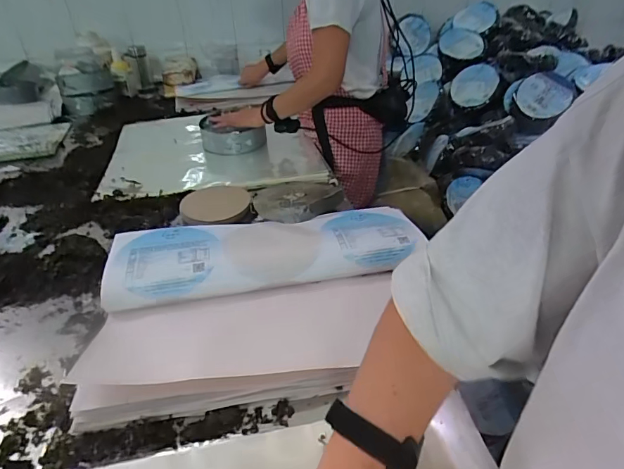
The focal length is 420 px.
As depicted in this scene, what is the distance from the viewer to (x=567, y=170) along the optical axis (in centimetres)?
24.4

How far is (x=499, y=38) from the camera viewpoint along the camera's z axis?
1.585 m

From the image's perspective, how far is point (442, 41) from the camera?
147.4 centimetres

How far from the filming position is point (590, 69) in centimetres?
125.5

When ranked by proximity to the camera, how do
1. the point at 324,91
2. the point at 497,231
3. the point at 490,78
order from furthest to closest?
1. the point at 490,78
2. the point at 324,91
3. the point at 497,231

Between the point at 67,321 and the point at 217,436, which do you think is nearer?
the point at 217,436

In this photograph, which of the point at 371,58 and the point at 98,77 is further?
the point at 98,77

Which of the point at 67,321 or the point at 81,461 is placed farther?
the point at 67,321

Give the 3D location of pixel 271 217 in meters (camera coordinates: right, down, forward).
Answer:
(-0.077, -0.032, 0.801)

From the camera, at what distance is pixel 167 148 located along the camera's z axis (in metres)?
1.218

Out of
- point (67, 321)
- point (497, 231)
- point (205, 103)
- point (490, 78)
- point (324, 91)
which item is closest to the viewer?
point (497, 231)

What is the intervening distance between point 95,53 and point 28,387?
1.390 metres

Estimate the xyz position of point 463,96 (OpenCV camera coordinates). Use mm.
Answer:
(499, -451, 1398)

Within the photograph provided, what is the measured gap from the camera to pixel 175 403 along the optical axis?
48.3 centimetres

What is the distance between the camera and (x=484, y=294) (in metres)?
0.298

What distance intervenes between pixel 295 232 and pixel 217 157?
51.3 centimetres

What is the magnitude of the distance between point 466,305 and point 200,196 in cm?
75.0

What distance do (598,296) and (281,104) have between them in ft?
2.961

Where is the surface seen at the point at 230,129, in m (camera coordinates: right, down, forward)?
(-0.216, -0.277, 1.123)

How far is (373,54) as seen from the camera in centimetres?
103.7

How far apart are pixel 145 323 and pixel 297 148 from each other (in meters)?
0.730

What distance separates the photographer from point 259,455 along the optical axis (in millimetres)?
455

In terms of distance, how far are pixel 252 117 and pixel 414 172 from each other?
528 millimetres
